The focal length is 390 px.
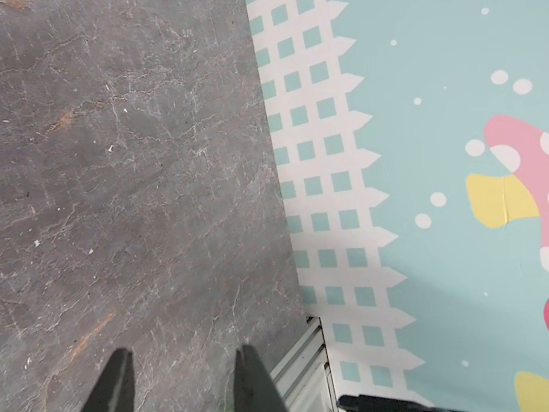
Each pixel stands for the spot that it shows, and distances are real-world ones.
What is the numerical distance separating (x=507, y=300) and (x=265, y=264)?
324mm

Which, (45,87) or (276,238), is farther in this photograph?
(276,238)

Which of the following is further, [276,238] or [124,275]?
[276,238]

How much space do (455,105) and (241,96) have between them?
307 millimetres

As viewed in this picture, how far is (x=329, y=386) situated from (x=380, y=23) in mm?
576

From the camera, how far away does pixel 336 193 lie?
2.332 ft

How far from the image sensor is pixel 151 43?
42.3 centimetres

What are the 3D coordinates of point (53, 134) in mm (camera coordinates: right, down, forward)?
(-189, -56, 294)

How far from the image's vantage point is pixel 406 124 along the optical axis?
650mm

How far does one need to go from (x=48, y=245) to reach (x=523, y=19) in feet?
2.085

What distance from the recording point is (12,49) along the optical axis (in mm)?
264

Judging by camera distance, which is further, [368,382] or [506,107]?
[368,382]

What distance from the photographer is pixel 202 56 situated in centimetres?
52.1

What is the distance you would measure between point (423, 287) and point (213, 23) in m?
0.495

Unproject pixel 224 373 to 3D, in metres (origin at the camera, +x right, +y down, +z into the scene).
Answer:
(-0.065, 0.181, 0.483)

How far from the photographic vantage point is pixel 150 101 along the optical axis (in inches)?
16.25

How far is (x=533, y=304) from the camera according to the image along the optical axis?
630 millimetres

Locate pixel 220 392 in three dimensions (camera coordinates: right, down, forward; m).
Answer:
(-0.068, 0.197, 0.471)

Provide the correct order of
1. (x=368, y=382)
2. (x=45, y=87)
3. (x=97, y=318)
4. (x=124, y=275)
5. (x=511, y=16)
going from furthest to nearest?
1. (x=368, y=382)
2. (x=511, y=16)
3. (x=124, y=275)
4. (x=97, y=318)
5. (x=45, y=87)

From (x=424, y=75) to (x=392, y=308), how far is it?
13.51 inches

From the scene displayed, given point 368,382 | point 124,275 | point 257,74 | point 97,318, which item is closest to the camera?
point 97,318

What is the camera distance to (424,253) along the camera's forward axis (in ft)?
2.206

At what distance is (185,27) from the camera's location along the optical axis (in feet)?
1.614
